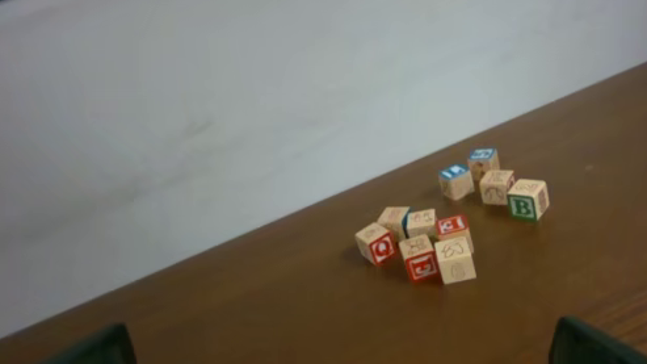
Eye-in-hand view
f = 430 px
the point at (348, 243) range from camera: 51.8 cm.
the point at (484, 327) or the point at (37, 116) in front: The point at (484, 327).
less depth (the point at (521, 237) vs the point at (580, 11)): The point at (521, 237).
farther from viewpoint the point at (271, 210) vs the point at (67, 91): The point at (271, 210).
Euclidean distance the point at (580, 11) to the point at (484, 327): 54.8 cm.
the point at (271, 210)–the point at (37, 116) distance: 31.8 cm.
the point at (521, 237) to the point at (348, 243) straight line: 19.8 cm.
